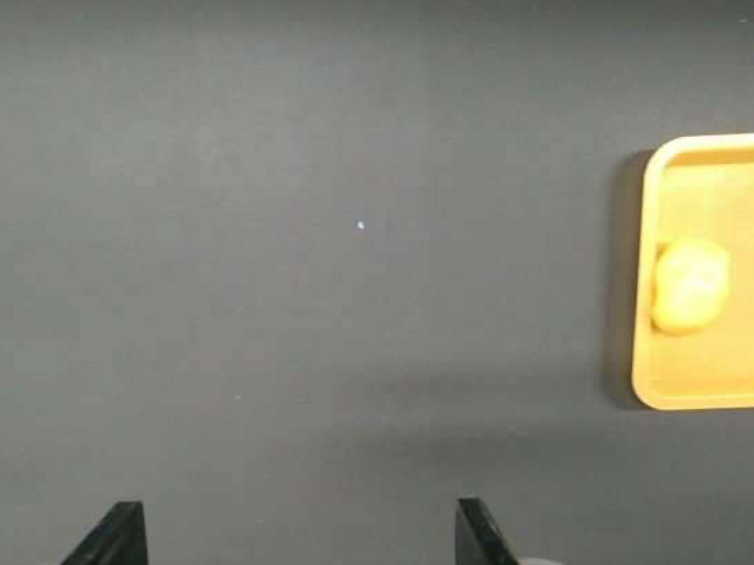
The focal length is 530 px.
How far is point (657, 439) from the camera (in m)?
0.561
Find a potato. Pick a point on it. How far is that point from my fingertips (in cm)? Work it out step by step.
Where the fingertips would meet: pixel (302, 534), depth ≈ 16.4 cm
Potato: pixel (691, 285), depth ≈ 48.5 cm
Forward = object depth - fingertip depth = 48.5 - 16.4 = 32.1 cm
Right of the fingertips ≈ 33.9 cm
Down from the fingertips ≈ -10.7 cm
Straight-line distance = √(forward² + right² + down²) = √(32.1² + 33.9² + (-10.7)²) = 47.9 cm
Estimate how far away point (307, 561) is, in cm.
59.3
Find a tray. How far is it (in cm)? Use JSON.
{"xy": [699, 391], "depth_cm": 53.4}
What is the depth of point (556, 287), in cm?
53.3
